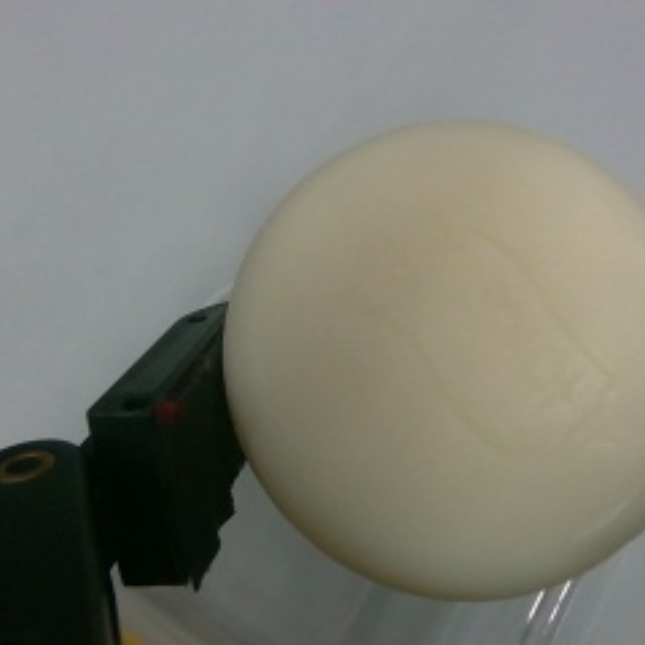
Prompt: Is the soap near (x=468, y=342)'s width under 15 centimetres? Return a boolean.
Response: True

